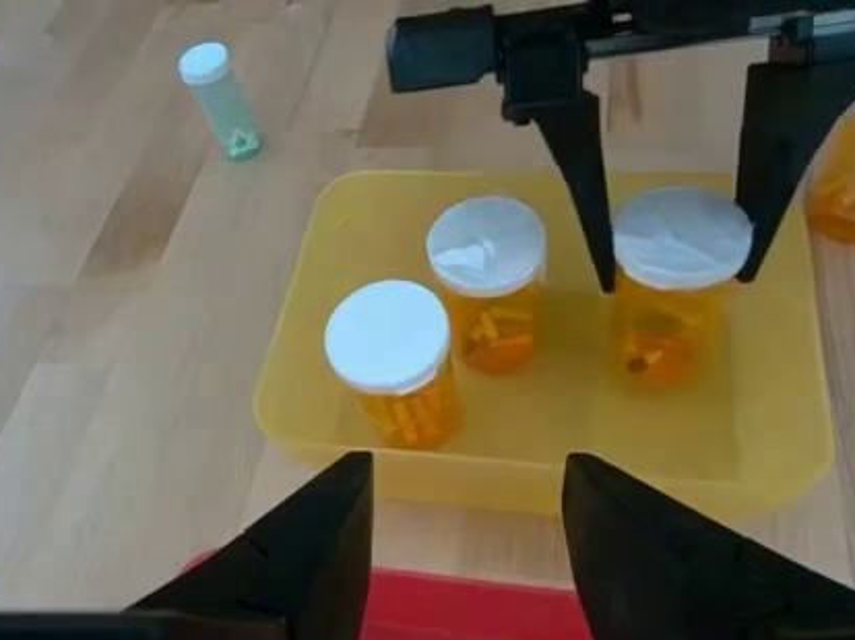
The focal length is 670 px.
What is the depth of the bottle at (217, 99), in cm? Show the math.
Real size ≈ 6.5 cm
Opposite edges: (197, 47), (241, 158)
Size in the image = sqrt((241 - 197)^2 + (158 - 47)^2) = 119 px
Depth = focal length * real size / size in the image = 670 * 6.5 / 119 = 36.6 cm
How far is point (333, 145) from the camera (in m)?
0.40
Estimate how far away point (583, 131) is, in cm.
21.0
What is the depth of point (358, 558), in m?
0.09
